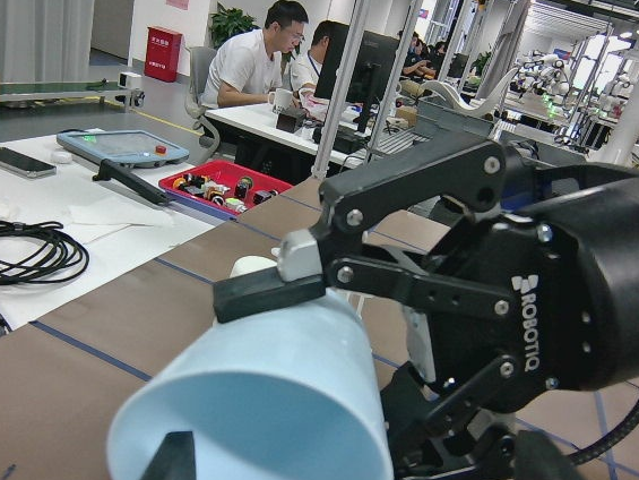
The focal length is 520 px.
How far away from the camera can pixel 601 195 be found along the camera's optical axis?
199 mm

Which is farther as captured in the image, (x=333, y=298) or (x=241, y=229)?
(x=241, y=229)

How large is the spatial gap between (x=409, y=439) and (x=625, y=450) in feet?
2.205

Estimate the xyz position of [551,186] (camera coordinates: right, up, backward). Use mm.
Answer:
(94, 22, -213)

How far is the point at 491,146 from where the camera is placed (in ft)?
0.594

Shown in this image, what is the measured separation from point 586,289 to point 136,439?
0.516 ft

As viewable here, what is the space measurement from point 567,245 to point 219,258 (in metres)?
0.763

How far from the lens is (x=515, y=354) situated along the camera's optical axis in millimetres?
202

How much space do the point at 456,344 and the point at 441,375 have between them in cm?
1.4

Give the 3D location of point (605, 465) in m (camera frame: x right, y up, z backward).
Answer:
(0.370, -0.292, -0.670)

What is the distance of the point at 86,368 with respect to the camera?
58.8 centimetres

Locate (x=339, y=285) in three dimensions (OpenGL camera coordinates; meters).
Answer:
(0.007, -0.016, -0.180)

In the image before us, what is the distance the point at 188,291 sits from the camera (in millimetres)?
785

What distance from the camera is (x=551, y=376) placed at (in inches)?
8.07

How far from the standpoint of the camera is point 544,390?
8.18 inches

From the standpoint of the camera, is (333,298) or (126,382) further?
(126,382)

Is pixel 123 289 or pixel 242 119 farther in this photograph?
pixel 242 119

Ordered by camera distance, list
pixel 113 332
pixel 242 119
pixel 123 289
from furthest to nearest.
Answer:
1. pixel 242 119
2. pixel 123 289
3. pixel 113 332

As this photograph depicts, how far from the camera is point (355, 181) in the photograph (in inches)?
7.01

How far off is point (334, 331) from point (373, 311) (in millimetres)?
712

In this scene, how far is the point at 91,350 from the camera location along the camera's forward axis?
61.6cm

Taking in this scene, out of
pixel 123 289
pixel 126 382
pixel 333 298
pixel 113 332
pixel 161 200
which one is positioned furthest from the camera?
pixel 161 200

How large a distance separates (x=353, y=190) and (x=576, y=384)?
114 millimetres
